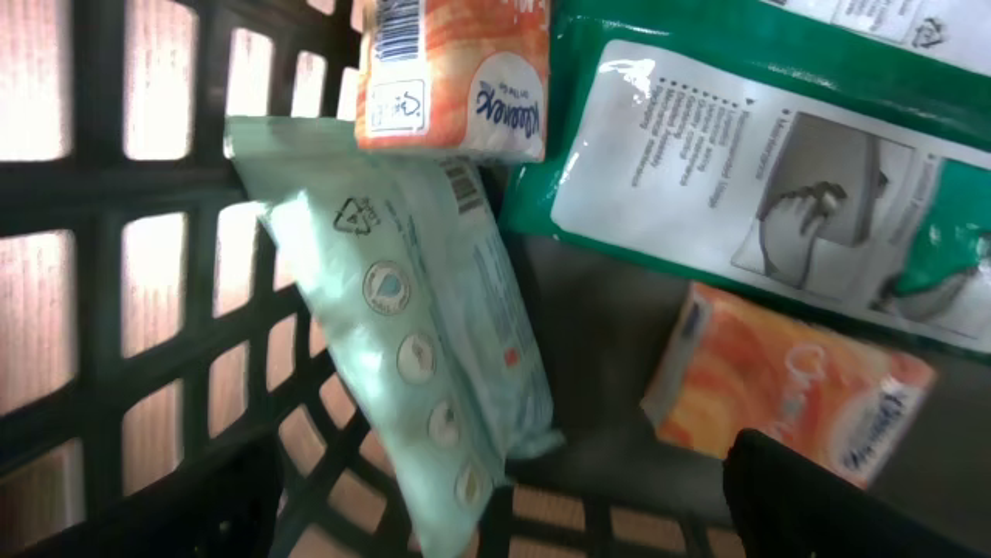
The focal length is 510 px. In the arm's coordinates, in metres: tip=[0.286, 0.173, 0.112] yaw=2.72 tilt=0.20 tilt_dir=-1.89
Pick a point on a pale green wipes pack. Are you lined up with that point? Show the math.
Pale green wipes pack: pixel (418, 357)
Going straight down, the gripper lands at: (500, 339)
Gap right in the image: about -0.020 m
Gap up in the image: about 0.005 m (as if seen from straight overhead; perspective puts the point's pixel below the landing spot)
Image right, in the arm's axes = (cos(yaw), sin(yaw)) = (cos(2.72), sin(2.72)) = (-0.912, 0.409)
Image up, in the arm's axes = (-sin(yaw), cos(yaw)) = (-0.409, -0.912)
Move = gap right * image right + gap up * image up = -0.020 * (-0.912, 0.409) + 0.005 * (-0.409, -0.912) = (0.016, -0.013) m
Goal = tip + move = (0.286, 0.173) + (0.016, -0.013) = (0.302, 0.160) m
Distance to move = sqrt(0.016^2 + (-0.013)^2) = 0.021 m
Lined up (within 0.02 m)? 0.021 >= 0.02, so no
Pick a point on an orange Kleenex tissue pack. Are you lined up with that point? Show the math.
Orange Kleenex tissue pack: pixel (449, 78)
Going straight down, the gripper lands at: (500, 339)
Gap right in the image: about -0.012 m
Gap up in the image: about 0.071 m
Image right, in the arm's axes = (cos(yaw), sin(yaw)) = (cos(2.72), sin(2.72)) = (-0.912, 0.409)
Image up, in the arm's axes = (-sin(yaw), cos(yaw)) = (-0.409, -0.912)
Move = gap right * image right + gap up * image up = -0.012 * (-0.912, 0.409) + 0.071 * (-0.409, -0.912) = (-0.018, -0.070) m
Goal = tip + move = (0.286, 0.173) + (-0.018, -0.070) = (0.268, 0.103) m
Distance to move = sqrt((-0.018)^2 + (-0.070)^2) = 0.072 m
Lined up (within 0.02 m)? 0.072 >= 0.02, so no
